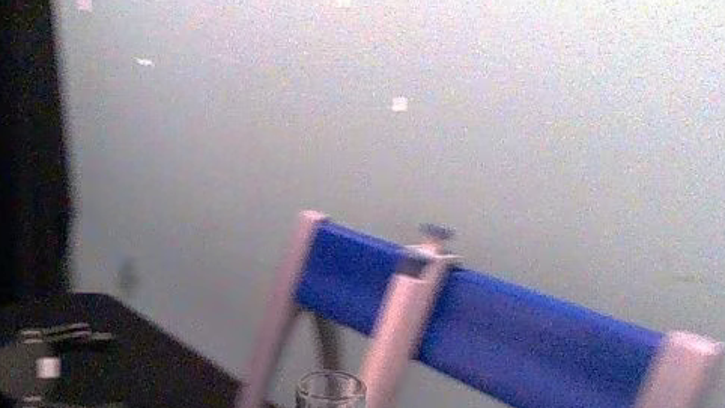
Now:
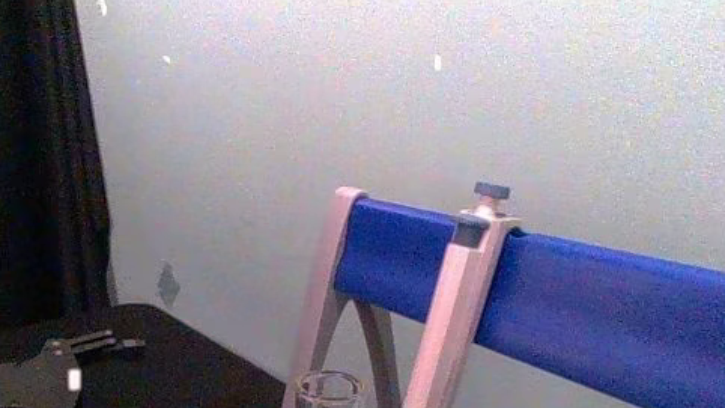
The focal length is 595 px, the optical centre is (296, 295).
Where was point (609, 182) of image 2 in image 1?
[535, 225]
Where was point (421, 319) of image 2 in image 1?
[369, 335]
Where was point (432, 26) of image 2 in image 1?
[395, 70]
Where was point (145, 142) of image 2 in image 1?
[115, 137]
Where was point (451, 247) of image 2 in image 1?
[400, 278]
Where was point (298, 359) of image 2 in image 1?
[256, 359]
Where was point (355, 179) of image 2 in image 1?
[316, 199]
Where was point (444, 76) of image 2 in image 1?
[402, 116]
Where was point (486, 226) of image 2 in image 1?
[429, 261]
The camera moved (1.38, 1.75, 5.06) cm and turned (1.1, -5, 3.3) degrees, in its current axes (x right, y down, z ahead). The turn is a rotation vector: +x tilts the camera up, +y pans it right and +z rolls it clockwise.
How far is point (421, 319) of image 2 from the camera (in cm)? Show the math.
Same point in image 1: (369, 335)
Lens distortion: small
With the camera's turn undone = (369, 335) rotated by (-1.1, 5, -3.3) degrees = (425, 341)
Shift in y = 341 - 319 = 22 px
Pixels from centre = 341 - 295 = 46 px
Depth = (focal length * move down - pixels from centre * move ahead) / shift = (595 * 1.75 - 46 * 5.06) / 22 = (1041.25 - 232.76) / 22 = 808.49 / 22 = 36.7 cm
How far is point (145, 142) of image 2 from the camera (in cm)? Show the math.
Same point in image 1: (115, 137)
Lens distortion: small
With the camera's turn undone = (115, 137) rotated by (-1.1, 5, -3.3) degrees = (163, 162)
Shift in y = 162 - 142 = 20 px
Pixels from centre = 162 - 295 = -133 px
Depth = (focal length * move down - pixels from centre * move ahead) / shift = (595 * 1.75 - (-133) * 5.06) / 20 = (1041.25 - (-672.98)) / 20 = 1714.23 / 20 = 85.7 cm
